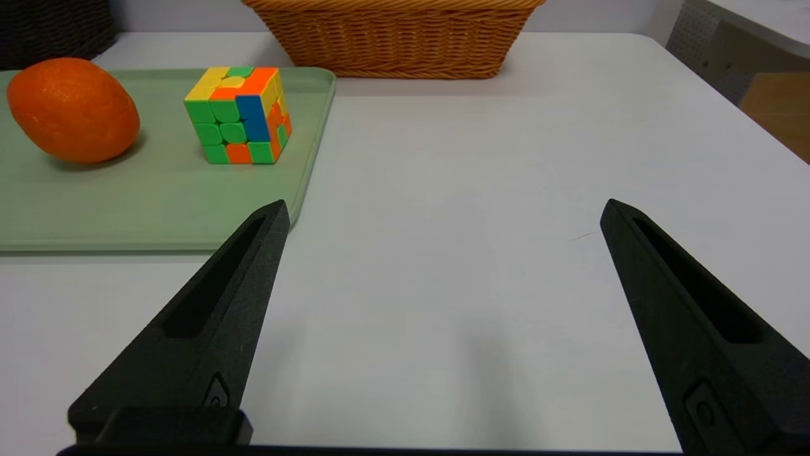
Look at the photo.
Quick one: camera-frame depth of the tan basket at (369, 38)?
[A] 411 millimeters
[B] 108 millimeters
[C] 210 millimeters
[A] 411 millimeters
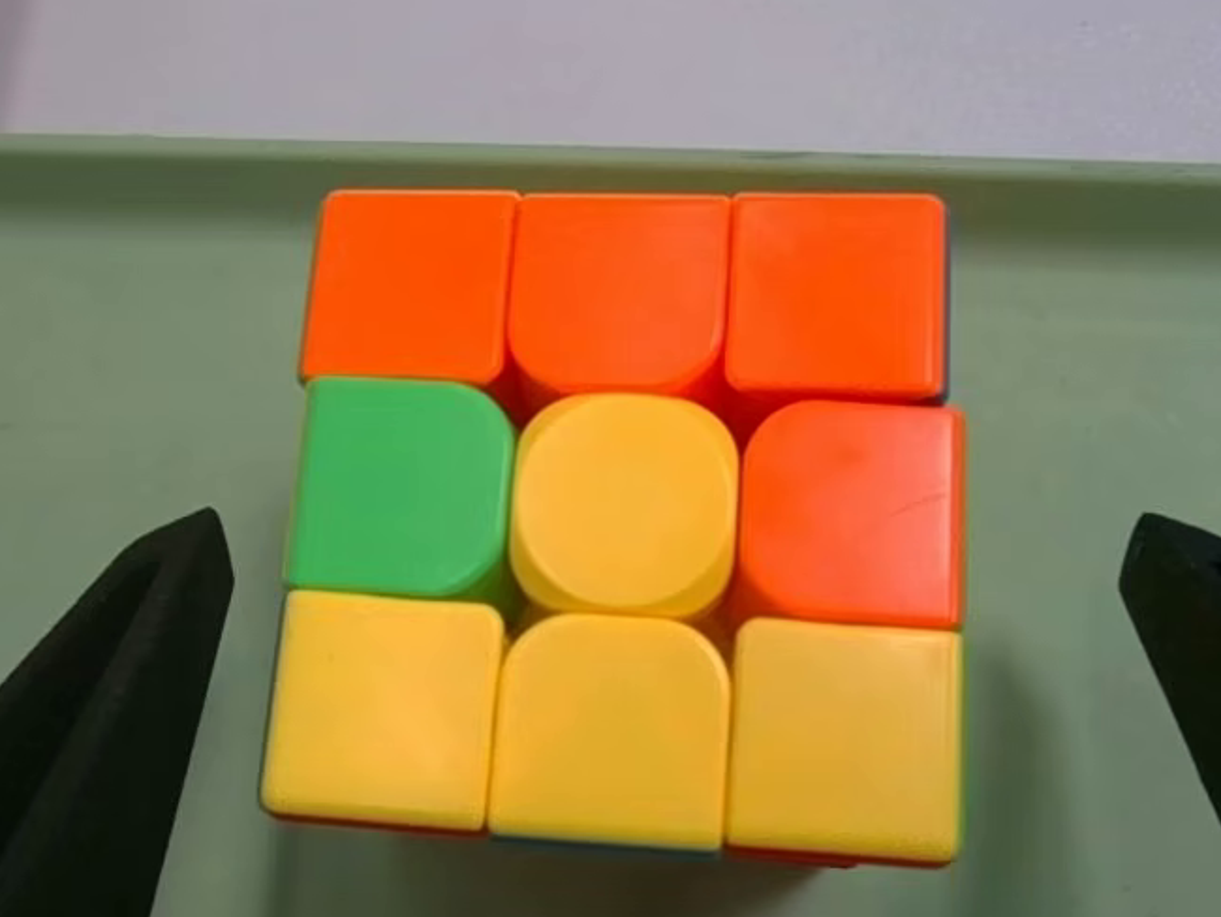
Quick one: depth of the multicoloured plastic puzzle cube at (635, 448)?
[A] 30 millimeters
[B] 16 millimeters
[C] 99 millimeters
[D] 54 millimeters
[C] 99 millimeters
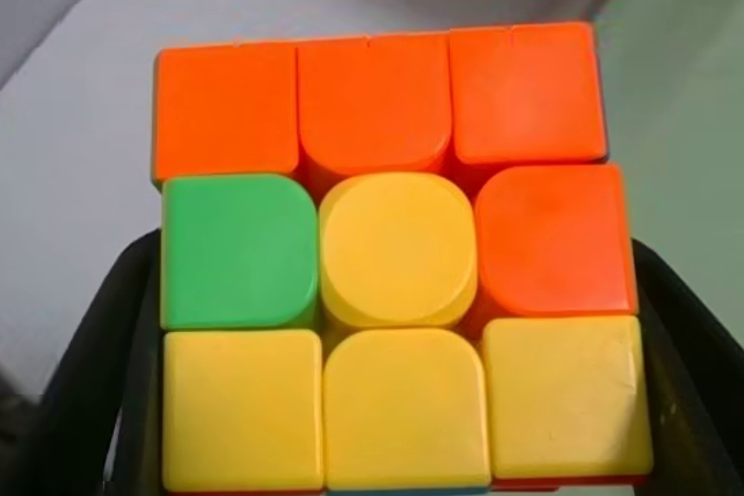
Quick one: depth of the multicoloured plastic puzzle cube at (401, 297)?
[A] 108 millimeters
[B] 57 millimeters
[A] 108 millimeters
